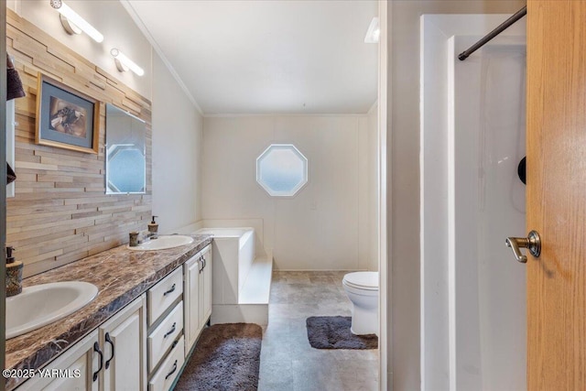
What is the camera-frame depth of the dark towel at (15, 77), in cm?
89.3
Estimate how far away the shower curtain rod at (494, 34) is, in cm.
97.9
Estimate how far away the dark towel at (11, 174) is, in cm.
88.0
